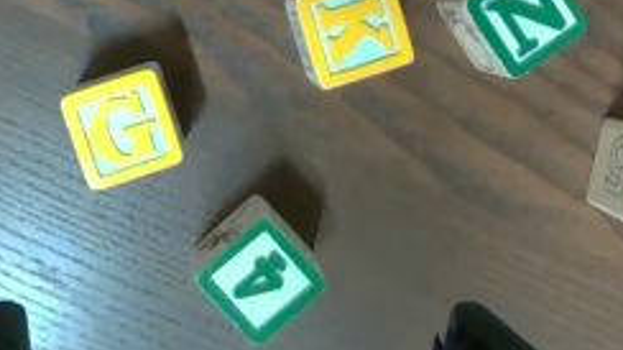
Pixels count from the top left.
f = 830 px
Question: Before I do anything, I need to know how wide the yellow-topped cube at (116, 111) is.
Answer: ~31 mm

